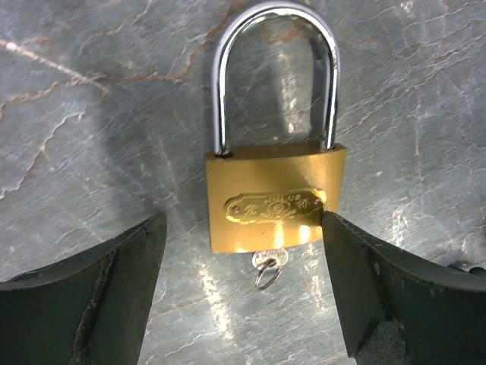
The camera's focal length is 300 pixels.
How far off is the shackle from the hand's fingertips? 9.2 centimetres.
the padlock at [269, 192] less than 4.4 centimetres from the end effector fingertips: Yes.
